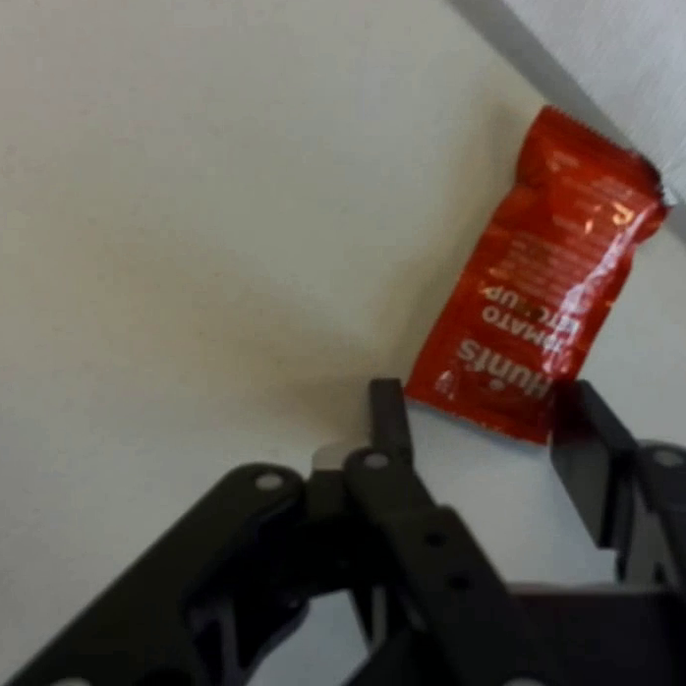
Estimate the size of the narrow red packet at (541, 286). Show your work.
Actual size ~ 6.7 cm
Opposite edges: (475, 422), (611, 143)
Size in the image = sqrt((611 - 475)**2 + (422 - 143)**2) = 310 px
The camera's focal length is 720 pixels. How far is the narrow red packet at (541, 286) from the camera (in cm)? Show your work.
Depth = focal length * actual size / size in the image = 720 * 6.7 / 310 = 15.6 cm
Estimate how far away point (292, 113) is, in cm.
15.1
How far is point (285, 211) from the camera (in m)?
0.16
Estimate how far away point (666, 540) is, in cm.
9.8
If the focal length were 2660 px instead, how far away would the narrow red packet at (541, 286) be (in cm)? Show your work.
Depth = focal length * actual size / size in the image = 2660 * 6.7 / 310 = 57.5 cm
